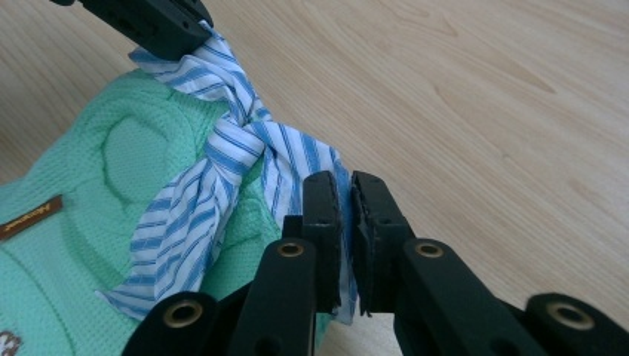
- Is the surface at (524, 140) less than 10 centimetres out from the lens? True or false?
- False.
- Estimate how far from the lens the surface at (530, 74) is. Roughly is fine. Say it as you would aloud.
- Twenty centimetres.
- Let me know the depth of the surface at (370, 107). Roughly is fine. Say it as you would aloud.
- Nineteen centimetres.
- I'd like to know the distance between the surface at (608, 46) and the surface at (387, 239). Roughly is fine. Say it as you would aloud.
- Twenty-five centimetres.
